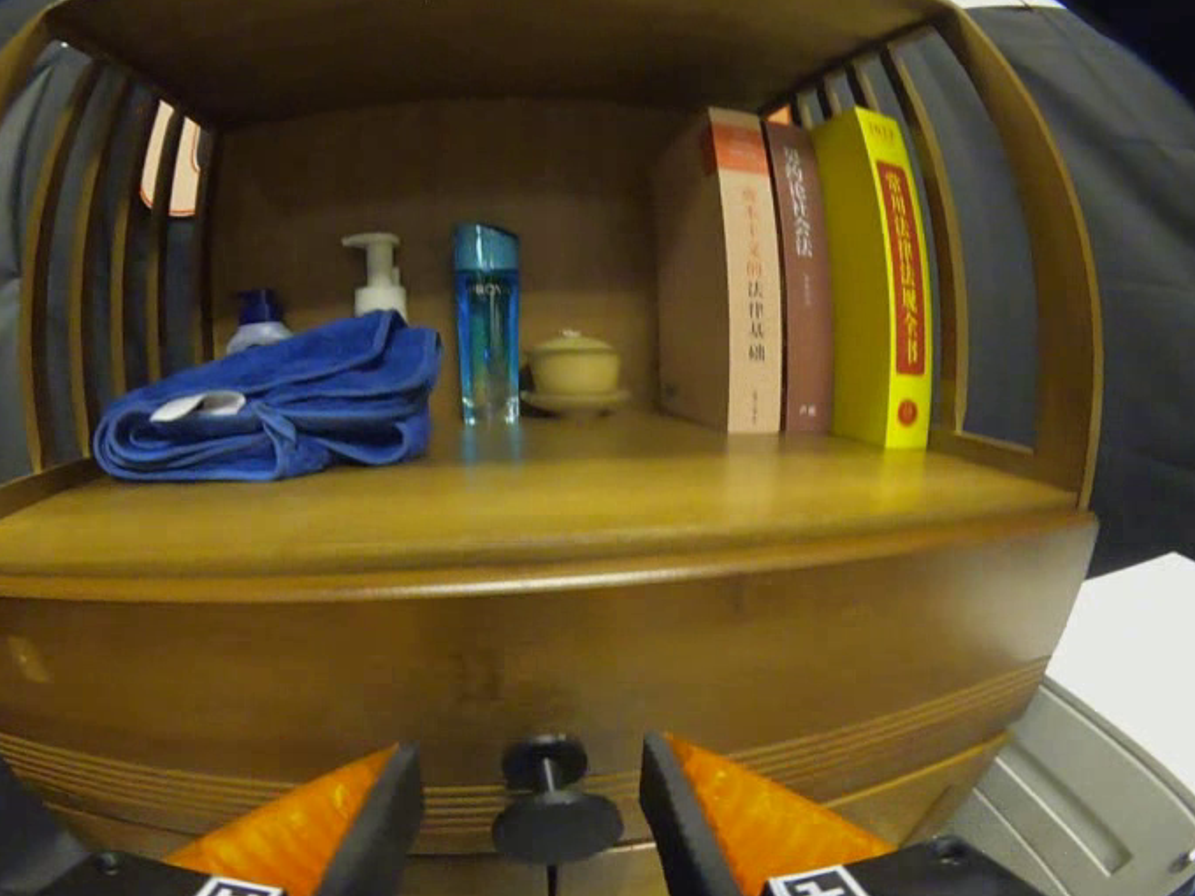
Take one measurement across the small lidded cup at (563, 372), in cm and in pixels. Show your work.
Real span: about 6.8 cm
Edges: (531, 372), (619, 372)
Span in the image = 619 - 531 = 88 px
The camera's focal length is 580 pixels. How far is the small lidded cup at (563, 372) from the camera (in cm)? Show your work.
Depth = focal length * real span / span in the image = 580 * 6.8 / 88 = 44.8 cm
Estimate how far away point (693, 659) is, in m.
0.176
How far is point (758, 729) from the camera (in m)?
0.189
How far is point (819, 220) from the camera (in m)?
0.313
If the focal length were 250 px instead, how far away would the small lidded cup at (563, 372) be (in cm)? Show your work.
Depth = focal length * real span / span in the image = 250 * 6.8 / 88 = 19.3 cm
